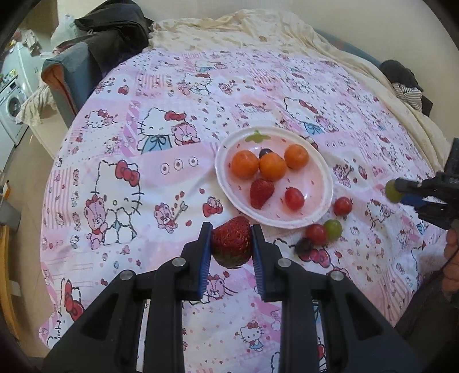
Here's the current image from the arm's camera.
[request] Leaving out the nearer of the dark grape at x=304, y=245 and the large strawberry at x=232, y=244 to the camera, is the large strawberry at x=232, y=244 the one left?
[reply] No
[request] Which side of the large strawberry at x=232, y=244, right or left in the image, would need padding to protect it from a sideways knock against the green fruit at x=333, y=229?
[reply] Right
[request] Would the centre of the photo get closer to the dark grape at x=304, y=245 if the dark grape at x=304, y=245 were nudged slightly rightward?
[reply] No
